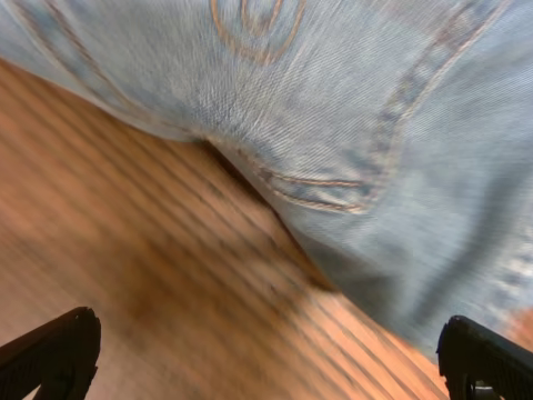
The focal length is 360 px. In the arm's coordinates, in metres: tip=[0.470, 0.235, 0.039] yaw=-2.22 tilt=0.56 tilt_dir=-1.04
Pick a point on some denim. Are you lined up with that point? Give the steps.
Denim: pixel (412, 118)
Going straight down, the gripper lands at: (241, 295)
Gap right in the image ≈ 0.075 m
Gap up in the image ≈ 0.076 m
Image right, in the arm's axes = (cos(yaw), sin(yaw)) = (cos(-2.22), sin(-2.22)) = (-0.605, -0.797)
Image up, in the arm's axes = (-sin(yaw), cos(yaw)) = (0.797, -0.605)
Move = gap right × image right + gap up × image up = 0.075 × (-0.605, -0.797) + 0.076 × (0.797, -0.605) = (0.015, -0.106) m
Goal = tip + move = (0.470, 0.235) + (0.015, -0.106) = (0.485, 0.129) m
Distance to move = √(0.015² + (-0.106)²) = 0.107 m
Lined up (within 0.02 m)? 0.107 ≥ 0.02, so no
